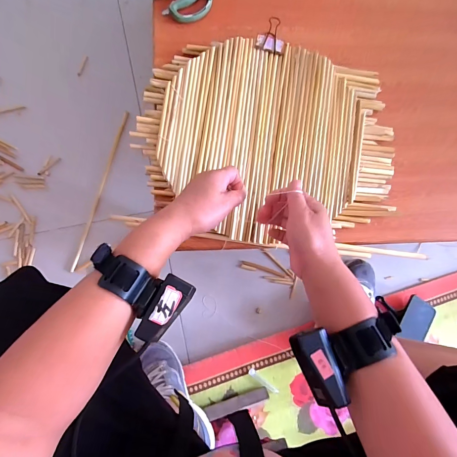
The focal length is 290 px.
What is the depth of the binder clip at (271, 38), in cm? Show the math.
Endpoints: (274, 16), (274, 54)
True size ~ 6.6 cm
Apparent size = 54 - 16 = 38 px
Depth = focal length * true size / apparent size = 290 * 6.6 / 38 = 50.4 cm
